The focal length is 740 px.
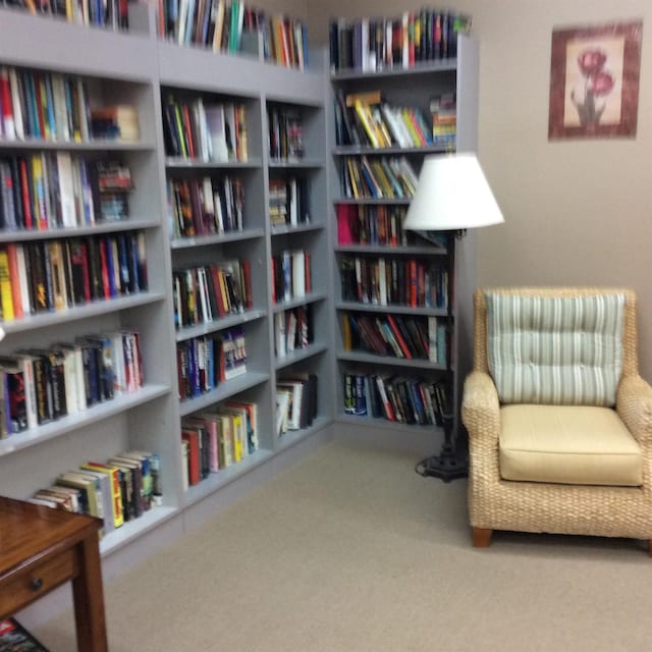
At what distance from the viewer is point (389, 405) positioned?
3791 mm

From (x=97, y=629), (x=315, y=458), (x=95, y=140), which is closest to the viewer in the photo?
(x=97, y=629)

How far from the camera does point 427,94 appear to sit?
3617mm

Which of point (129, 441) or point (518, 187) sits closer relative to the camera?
point (129, 441)

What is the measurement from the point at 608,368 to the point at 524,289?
49 cm

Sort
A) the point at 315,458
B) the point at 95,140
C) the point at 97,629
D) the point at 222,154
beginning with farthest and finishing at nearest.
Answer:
the point at 315,458 > the point at 222,154 > the point at 95,140 > the point at 97,629

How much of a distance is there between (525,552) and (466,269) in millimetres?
1419

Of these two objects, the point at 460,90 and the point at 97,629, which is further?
the point at 460,90

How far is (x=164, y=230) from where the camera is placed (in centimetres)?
269

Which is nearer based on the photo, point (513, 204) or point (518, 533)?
point (518, 533)

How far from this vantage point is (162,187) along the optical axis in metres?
2.67

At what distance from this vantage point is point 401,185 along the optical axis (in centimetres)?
355

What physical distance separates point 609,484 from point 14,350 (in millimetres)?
2109

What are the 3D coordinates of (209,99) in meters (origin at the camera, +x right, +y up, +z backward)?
(-0.50, 0.98, -3.19)

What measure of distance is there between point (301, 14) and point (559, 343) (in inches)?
85.4

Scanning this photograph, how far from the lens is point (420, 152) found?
357cm

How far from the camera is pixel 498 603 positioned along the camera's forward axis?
2420 mm

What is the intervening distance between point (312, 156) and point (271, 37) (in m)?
0.60

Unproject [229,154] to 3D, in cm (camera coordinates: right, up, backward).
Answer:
(-41, 72, -310)

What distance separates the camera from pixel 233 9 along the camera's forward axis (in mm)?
3061

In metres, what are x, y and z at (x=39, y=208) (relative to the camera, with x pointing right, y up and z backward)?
(-0.91, 0.37, -2.35)

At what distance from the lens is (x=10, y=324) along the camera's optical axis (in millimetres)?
2229

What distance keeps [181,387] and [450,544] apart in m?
1.22
